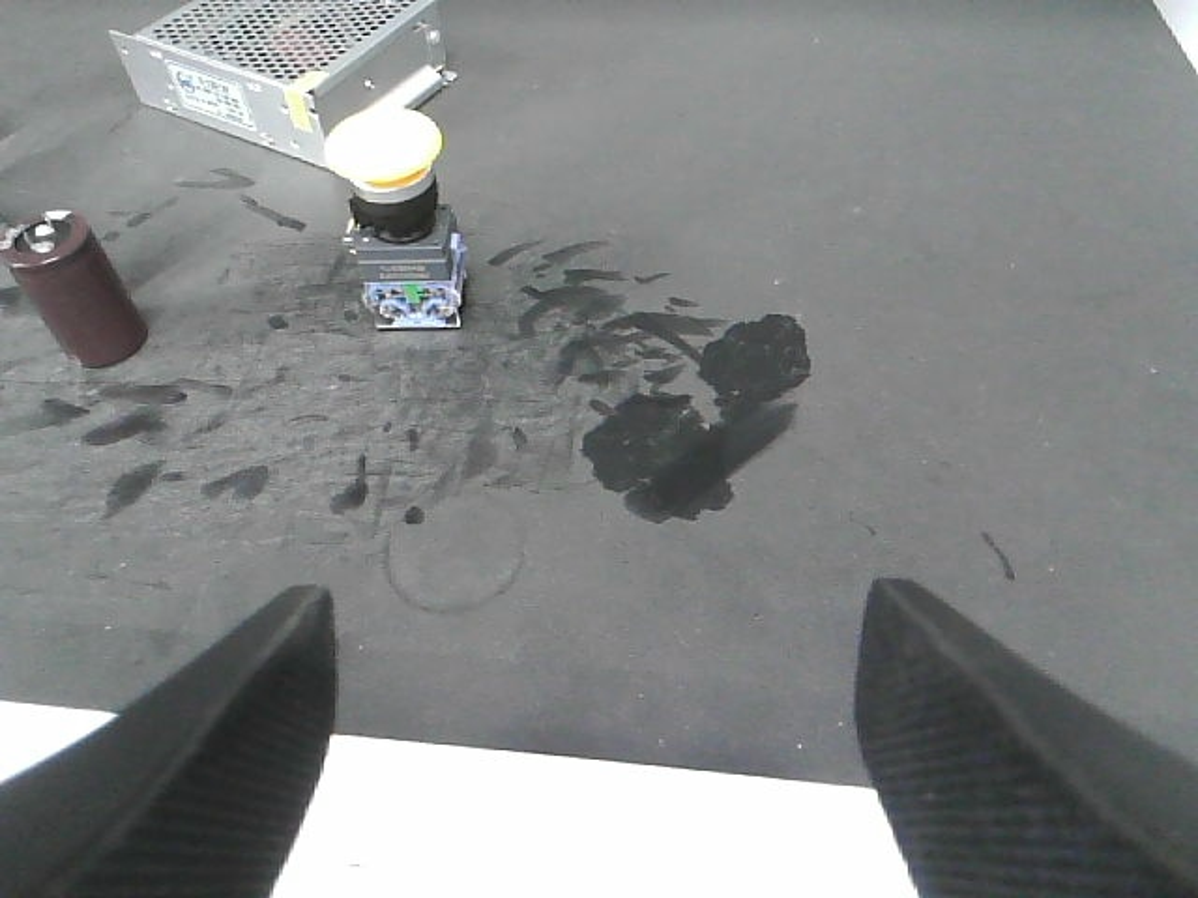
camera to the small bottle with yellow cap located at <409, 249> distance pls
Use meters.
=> I'd estimate 0.333 metres.
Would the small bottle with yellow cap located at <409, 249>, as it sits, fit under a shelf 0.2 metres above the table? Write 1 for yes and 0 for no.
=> 1
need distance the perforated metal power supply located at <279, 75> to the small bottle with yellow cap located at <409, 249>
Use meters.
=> I'd say 0.145 metres.
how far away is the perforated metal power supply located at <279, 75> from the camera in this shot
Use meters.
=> It's roughly 0.417 metres from the lens.
